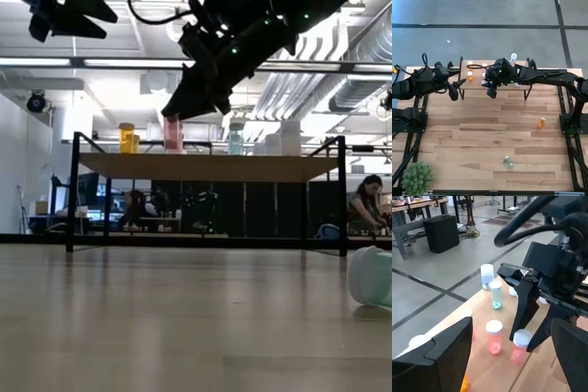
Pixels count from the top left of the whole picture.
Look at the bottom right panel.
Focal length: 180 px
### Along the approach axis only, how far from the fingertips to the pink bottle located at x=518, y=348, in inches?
5 in

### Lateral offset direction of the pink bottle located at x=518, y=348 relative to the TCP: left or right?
Right

